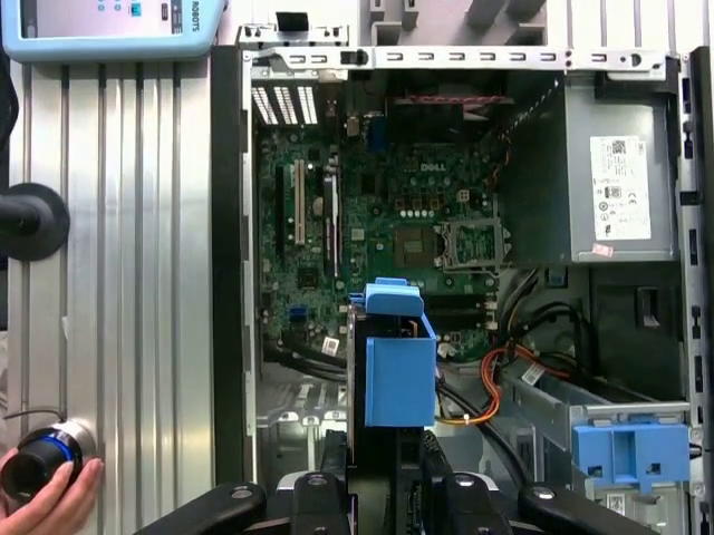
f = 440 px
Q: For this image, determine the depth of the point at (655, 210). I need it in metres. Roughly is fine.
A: roughly 0.33 metres
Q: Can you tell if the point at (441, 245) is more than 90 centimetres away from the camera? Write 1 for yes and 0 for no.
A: 0
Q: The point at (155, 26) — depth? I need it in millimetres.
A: roughly 449 millimetres
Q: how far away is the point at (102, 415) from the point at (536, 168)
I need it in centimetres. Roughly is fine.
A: roughly 49 centimetres
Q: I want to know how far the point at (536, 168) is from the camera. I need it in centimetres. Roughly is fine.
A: roughly 38 centimetres
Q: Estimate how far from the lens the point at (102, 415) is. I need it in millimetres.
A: roughly 460 millimetres
